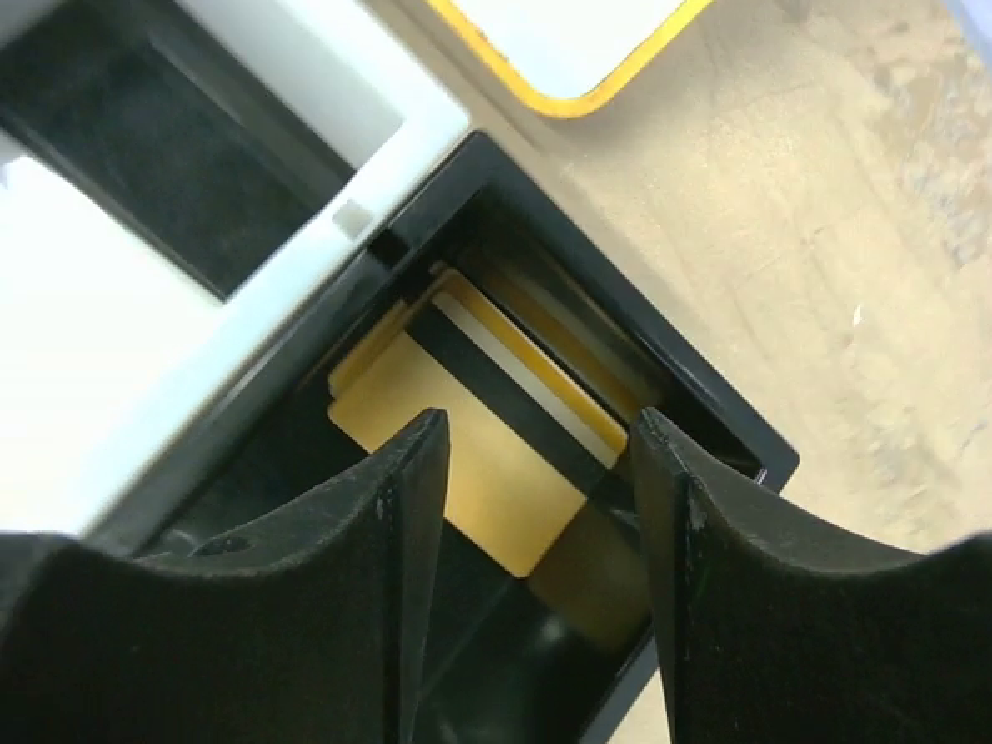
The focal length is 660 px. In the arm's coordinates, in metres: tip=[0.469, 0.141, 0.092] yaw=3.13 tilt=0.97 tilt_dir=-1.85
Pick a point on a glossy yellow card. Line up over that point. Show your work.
Glossy yellow card: pixel (502, 469)
Where the gripper would land: (467, 407)
Offset right in the image ≈ 0.012 m
Offset up in the image ≈ -0.020 m
Image right, in the arm's axes = (cos(yaw), sin(yaw)) = (cos(3.13), sin(3.13)) = (-1.000, 0.012)
Image up, in the arm's axes = (-sin(yaw), cos(yaw)) = (-0.012, -1.000)
Move = offset right × image right + offset up × image up = 0.012 × (-1.000, 0.012) + (-0.020) × (-0.012, -1.000) = (-0.012, 0.020) m
New position = tip + move = (0.469, 0.141) + (-0.012, 0.020) = (0.457, 0.161) m
Distance to move = √((-0.012)² + 0.020²) = 0.023 m
Lined up before moving (within 0.02 m)? 0.023 ≥ 0.02, so no
